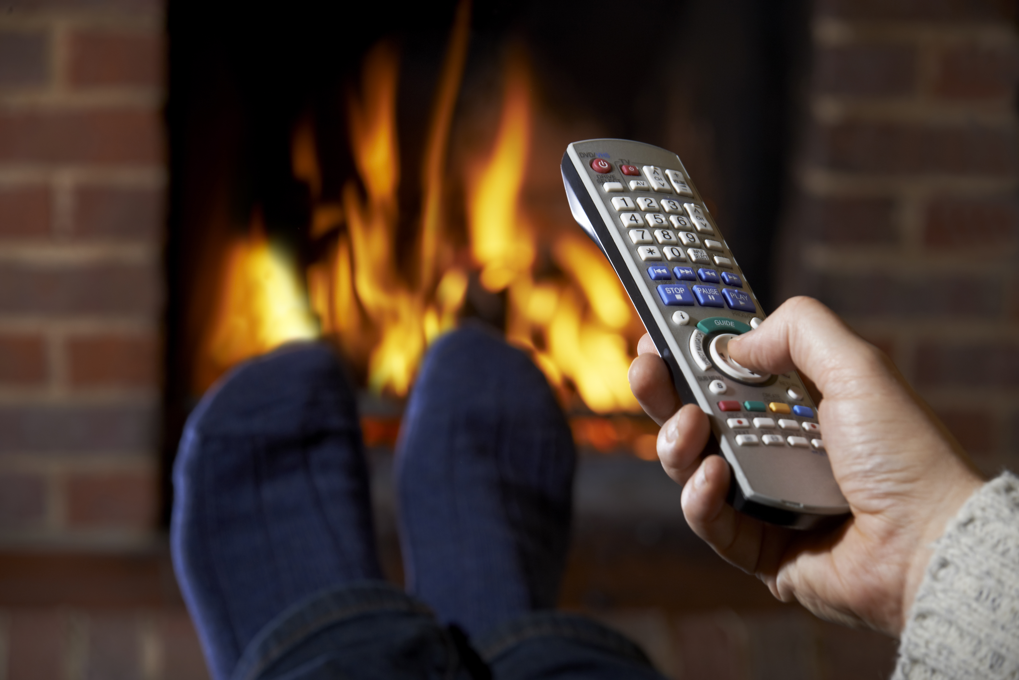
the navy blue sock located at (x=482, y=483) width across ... 10.9 cm
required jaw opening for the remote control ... 4.4 cm
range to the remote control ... 54.0 cm
